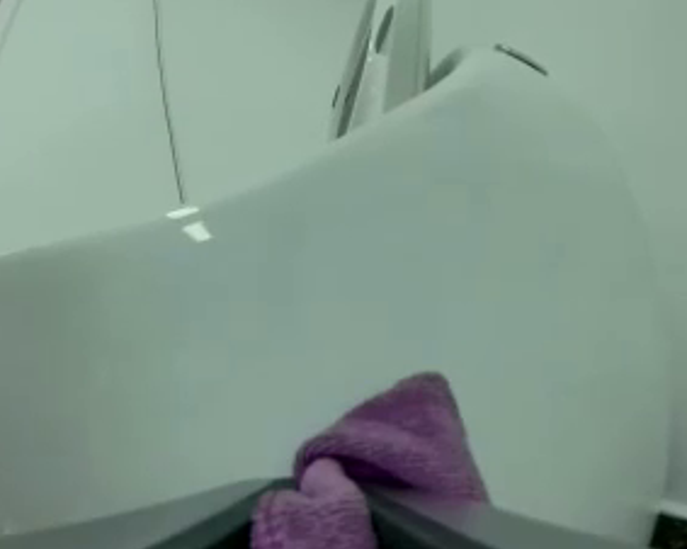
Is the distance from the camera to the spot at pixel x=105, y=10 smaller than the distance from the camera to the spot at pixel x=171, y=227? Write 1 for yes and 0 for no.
0
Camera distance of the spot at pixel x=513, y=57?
10 inches
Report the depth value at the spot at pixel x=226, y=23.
45 inches
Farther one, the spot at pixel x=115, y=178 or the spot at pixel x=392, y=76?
The spot at pixel x=115, y=178
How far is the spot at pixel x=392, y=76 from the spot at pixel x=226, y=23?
52 inches
